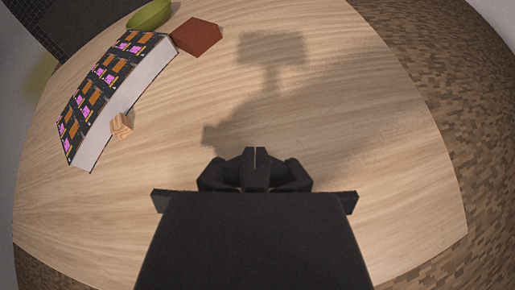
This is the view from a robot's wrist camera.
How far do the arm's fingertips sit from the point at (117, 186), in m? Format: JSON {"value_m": 0.154}
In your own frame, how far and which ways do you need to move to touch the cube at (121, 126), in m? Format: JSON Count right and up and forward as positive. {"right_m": -0.143, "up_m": 0.002, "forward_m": 0.053}
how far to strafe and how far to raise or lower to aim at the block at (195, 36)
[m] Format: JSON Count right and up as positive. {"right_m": -0.070, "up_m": 0.084}
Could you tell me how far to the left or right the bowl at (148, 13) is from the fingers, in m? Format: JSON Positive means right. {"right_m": -0.213}
